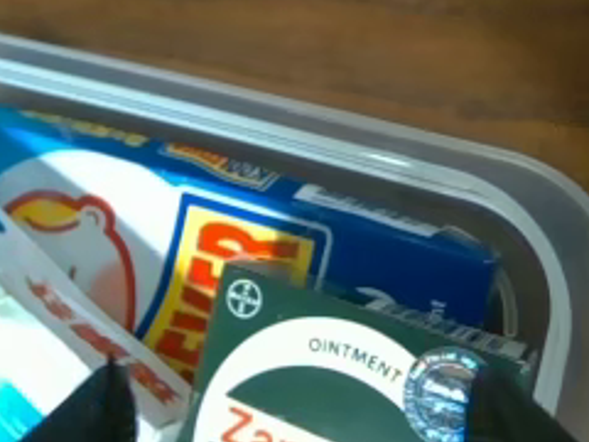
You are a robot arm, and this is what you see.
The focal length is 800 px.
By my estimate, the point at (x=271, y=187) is 195 mm from the camera.
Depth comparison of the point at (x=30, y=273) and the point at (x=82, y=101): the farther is the point at (x=82, y=101).
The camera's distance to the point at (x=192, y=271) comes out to 199 mm.
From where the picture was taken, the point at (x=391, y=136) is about 210 mm away.
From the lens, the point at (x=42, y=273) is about 203 mm away.
